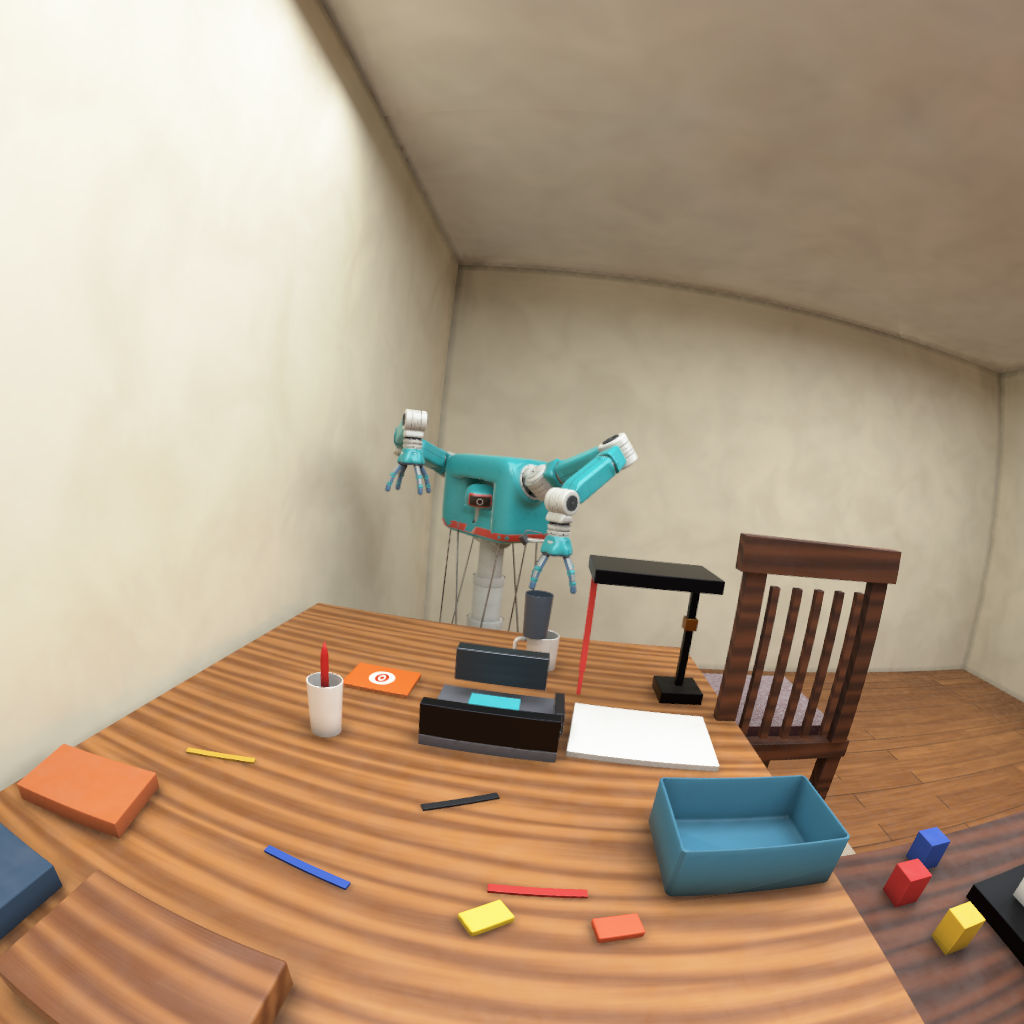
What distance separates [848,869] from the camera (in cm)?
58.1

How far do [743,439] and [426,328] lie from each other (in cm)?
222.0

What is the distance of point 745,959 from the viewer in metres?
0.397

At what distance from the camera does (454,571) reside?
3524 mm

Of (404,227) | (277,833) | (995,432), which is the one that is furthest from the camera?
(995,432)

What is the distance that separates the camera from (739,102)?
127.1cm

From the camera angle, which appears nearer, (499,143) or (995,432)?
(499,143)

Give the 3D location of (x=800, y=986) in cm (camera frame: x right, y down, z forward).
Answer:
(32.8, 54.0, 33.6)

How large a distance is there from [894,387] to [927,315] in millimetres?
720

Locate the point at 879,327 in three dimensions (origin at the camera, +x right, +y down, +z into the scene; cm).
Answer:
(280.0, -140.6, 303.2)

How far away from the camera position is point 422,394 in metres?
2.919

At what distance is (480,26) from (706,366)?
2.654 meters

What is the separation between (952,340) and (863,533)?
172.5 cm

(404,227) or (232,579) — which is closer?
(232,579)

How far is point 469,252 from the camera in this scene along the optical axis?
309.6 centimetres

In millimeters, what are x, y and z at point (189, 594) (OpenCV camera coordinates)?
(-756, 193, 1029)

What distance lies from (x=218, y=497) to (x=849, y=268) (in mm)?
3249

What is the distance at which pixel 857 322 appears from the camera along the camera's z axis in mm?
3075

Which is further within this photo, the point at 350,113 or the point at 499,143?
the point at 499,143

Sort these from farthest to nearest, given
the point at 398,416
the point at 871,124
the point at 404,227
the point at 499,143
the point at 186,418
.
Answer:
the point at 398,416, the point at 404,227, the point at 499,143, the point at 871,124, the point at 186,418

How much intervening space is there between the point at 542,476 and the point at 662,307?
2.268 meters

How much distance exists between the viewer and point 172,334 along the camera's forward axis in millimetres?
863

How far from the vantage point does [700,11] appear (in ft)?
2.924
